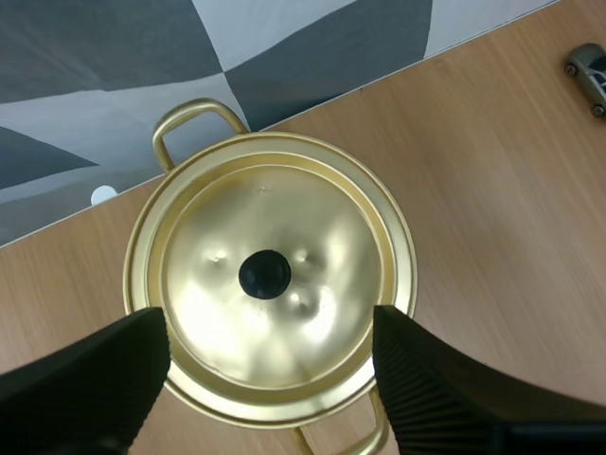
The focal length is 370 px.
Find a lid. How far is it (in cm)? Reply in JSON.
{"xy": [313, 237], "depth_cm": 22.1}
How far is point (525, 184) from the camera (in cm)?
29.4
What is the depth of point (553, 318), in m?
0.282
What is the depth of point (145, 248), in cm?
21.8
